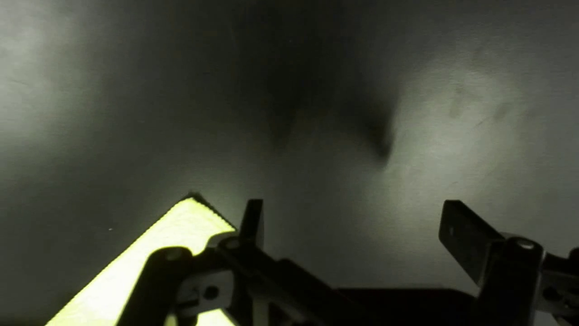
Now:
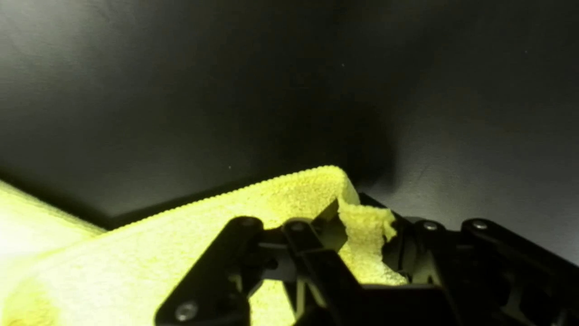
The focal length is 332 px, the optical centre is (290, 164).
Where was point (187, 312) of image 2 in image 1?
on the gripper
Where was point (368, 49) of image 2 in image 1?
[151, 97]
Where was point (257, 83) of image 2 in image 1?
[85, 160]
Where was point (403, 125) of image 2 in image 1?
[220, 143]
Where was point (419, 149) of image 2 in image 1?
[245, 156]
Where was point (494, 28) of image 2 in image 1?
[248, 32]
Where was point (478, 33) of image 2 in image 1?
[236, 42]
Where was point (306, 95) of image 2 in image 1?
[128, 153]
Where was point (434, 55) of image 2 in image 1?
[209, 78]
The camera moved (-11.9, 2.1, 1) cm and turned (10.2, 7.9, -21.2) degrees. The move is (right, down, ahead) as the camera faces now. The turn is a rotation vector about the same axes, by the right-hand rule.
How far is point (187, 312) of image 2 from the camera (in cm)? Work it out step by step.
Match in image 1: it moves with the camera, so can't triangulate
Depth by eye ~ 8.4 cm
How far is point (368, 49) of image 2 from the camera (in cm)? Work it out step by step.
Match in image 1: (151, 97)
Lens distortion: small
Corrected for the turn = (151, 97) rotated by (-10.2, -7.9, 21.2) degrees = (125, 98)
Shift in x = 125 - 368 = -243 px
Pixels from centre = 125 - 290 = -165 px
Depth = (focal length * move right - pixels from centre * move ahead) / shift = (332 * (-11.9) - (-165) * 1) / (-243) = (-3950.8 - (-165)) / (-243) = -3785.8 / (-243) = 15.6 cm
